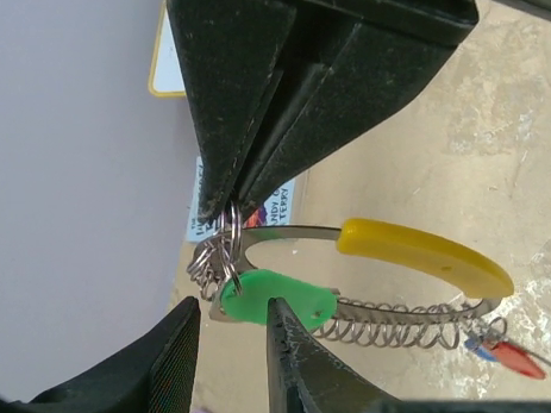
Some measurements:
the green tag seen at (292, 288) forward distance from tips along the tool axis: 1.0 cm.
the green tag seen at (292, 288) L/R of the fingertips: Right.
